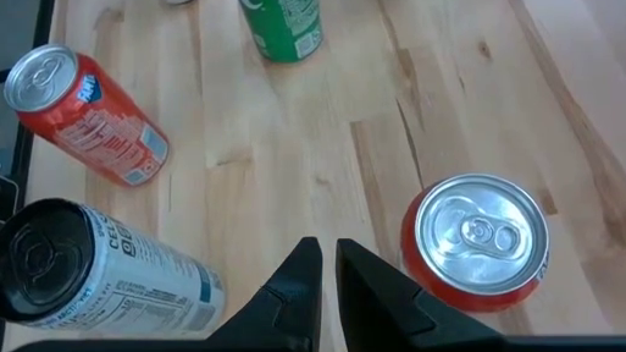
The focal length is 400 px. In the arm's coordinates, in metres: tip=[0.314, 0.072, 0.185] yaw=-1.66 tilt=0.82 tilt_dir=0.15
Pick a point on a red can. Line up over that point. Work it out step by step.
Red can: at (474, 246)
Where the gripper would land: (383, 329)
Gap right in the picture ≈ 0.047 m
Gap up in the picture ≈ 0.021 m
Picture right, in the arm's axes = (cos(yaw), sin(yaw)) = (cos(-1.66), sin(-1.66)) = (-0.089, -0.996)
Picture up, in the arm's axes = (-sin(yaw), cos(yaw)) = (0.996, -0.089)
Move = gap right * picture right + gap up * picture up = 0.047 * (-0.089, -0.996) + 0.021 * (0.996, -0.089) = (0.017, -0.049) m
New position = tip + move = (0.314, 0.072) + (0.017, -0.049) = (0.331, 0.023) m
Distance to move = sqrt(0.017^2 + (-0.049)^2) = 0.052 m
Lined up before moving (within 0.02 m)? 0.052 >= 0.02, so no
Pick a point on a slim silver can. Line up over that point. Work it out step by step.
Slim silver can: at (94, 271)
Where the gripper would land: (383, 329)
Gap right in the picture ≈ -0.108 m
Gap up in the picture ≈ 0.010 m
Picture right, in the arm's axes = (cos(yaw), sin(yaw)) = (cos(-1.66), sin(-1.66)) = (-0.089, -0.996)
Picture up, in the arm's axes = (-sin(yaw), cos(yaw)) = (0.996, -0.089)
Move = gap right * picture right + gap up * picture up = -0.108 * (-0.089, -0.996) + 0.010 * (0.996, -0.089) = (0.020, 0.107) m
New position = tip + move = (0.314, 0.072) + (0.020, 0.107) = (0.334, 0.179) m
Distance to move = sqrt(0.020^2 + 0.107^2) = 0.109 m
Lined up before moving (within 0.02 m)? 0.109 >= 0.02, so no
